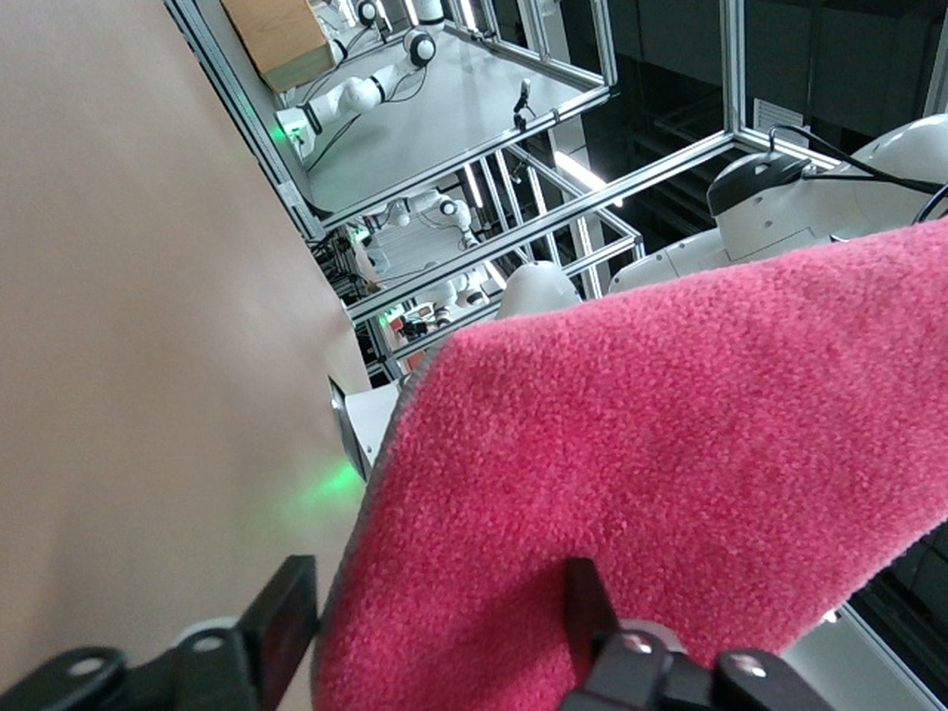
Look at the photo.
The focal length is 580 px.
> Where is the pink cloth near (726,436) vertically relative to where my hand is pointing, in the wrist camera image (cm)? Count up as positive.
+4.3
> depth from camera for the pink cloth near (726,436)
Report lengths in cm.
15.5
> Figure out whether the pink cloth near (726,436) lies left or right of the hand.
right
